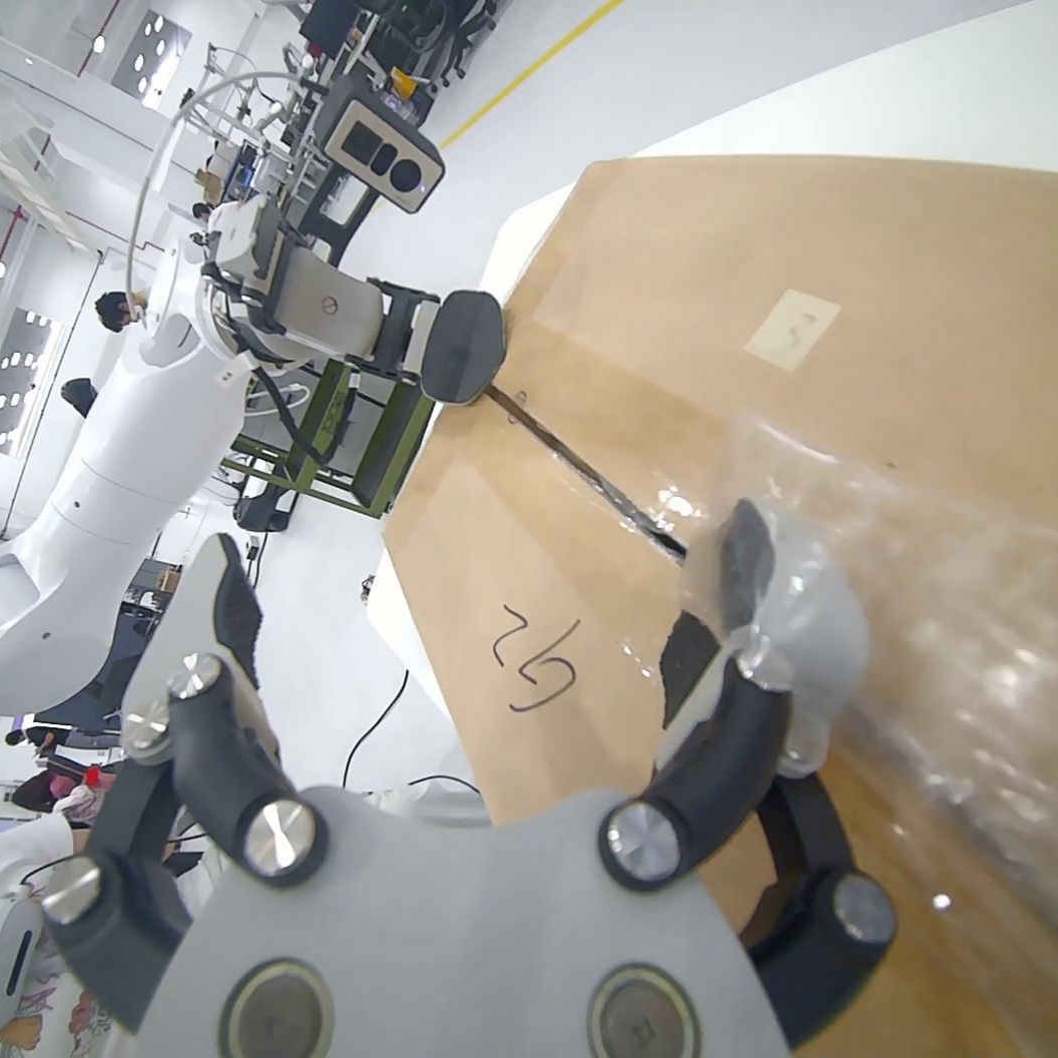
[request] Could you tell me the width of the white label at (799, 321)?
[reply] ~2.1 cm
